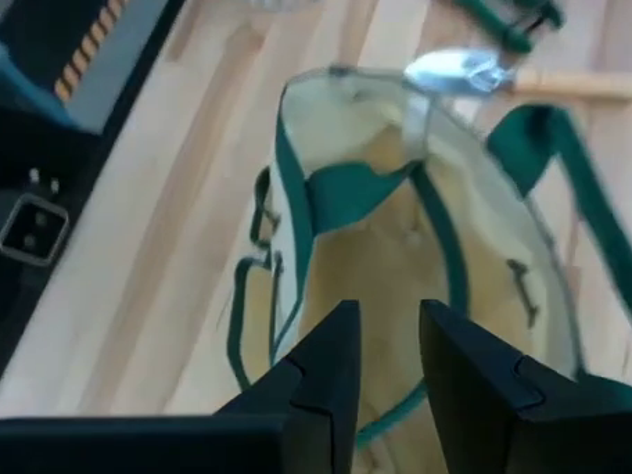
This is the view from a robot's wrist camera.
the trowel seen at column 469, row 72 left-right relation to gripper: right
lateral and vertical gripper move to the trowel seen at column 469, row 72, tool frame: right by 0.076 m, up by 0.060 m
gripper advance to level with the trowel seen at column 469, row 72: 0.275 m
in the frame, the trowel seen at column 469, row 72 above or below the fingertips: above
